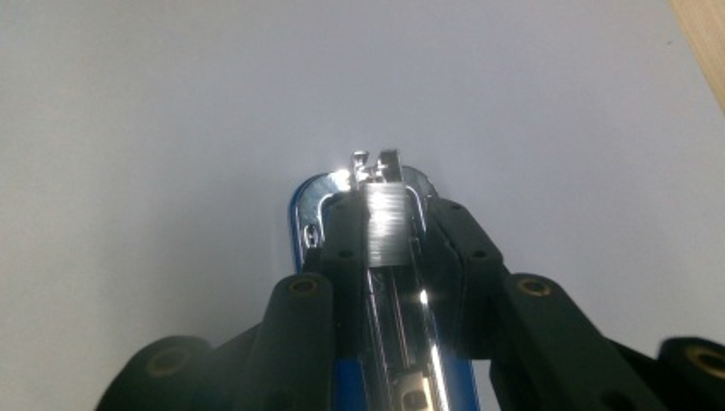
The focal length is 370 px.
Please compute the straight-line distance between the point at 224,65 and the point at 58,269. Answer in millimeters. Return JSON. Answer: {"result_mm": 101}
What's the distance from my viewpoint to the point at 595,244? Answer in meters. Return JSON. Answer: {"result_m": 0.155}
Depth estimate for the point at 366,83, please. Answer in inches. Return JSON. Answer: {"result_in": 6.5}
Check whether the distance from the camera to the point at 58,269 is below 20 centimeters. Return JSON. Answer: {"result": true}
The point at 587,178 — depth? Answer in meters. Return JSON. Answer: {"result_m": 0.163}
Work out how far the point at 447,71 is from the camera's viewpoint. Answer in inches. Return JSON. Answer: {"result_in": 6.8}
